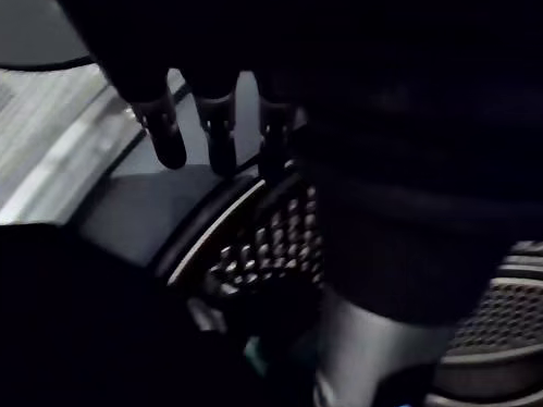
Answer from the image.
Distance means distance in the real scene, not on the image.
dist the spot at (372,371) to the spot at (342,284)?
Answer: The distance is about 1.9 cm.
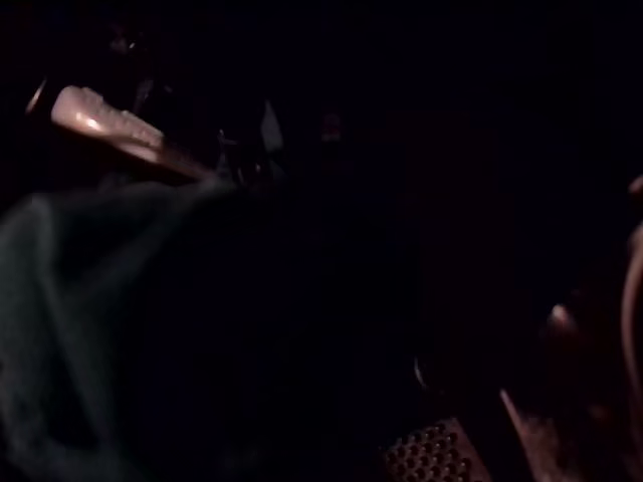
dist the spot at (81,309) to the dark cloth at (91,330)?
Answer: The distance is about 0.5 cm.
